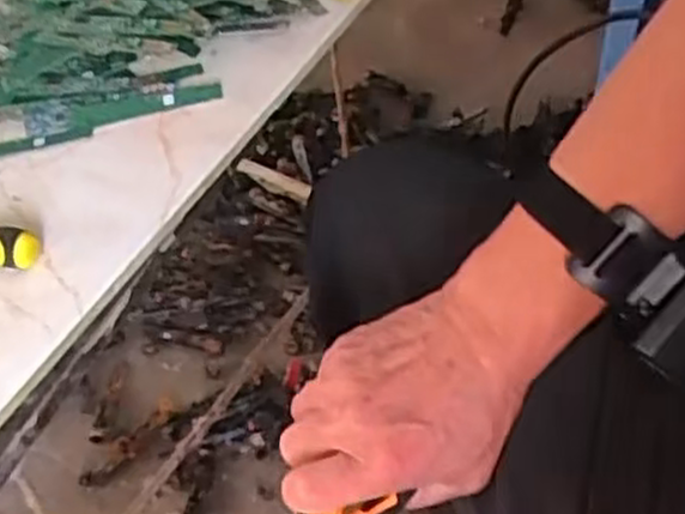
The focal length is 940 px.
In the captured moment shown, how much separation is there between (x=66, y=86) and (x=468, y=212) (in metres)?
0.274

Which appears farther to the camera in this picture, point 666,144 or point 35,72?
point 35,72

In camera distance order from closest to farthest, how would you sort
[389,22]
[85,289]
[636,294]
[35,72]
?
[636,294] → [85,289] → [35,72] → [389,22]

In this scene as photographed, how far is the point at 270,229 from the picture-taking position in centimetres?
103.6

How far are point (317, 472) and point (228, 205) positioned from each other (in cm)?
67.1

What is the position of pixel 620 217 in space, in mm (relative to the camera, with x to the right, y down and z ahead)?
(112, -16, 390)

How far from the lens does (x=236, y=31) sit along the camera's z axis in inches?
24.46

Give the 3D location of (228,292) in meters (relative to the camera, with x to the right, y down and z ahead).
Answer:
(-0.124, 0.039, 1.018)

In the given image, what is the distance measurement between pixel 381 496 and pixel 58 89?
337mm

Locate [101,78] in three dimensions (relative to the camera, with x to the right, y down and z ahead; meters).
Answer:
(-0.154, -0.114, 0.596)

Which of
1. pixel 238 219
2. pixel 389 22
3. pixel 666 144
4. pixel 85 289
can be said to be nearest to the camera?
pixel 666 144

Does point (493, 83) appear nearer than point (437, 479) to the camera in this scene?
No

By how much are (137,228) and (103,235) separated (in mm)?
19

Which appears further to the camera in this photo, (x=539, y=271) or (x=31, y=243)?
(x=31, y=243)

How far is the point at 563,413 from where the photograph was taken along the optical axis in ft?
1.455

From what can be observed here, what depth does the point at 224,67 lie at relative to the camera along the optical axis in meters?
0.607

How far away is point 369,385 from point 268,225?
62.3cm

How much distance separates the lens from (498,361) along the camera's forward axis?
1.385 feet

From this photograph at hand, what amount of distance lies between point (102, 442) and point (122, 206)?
44.9 centimetres

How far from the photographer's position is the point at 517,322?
41.5 centimetres

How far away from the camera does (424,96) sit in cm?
114.6

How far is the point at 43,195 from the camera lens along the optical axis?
0.543 m

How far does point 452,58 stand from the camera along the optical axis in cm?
116.5
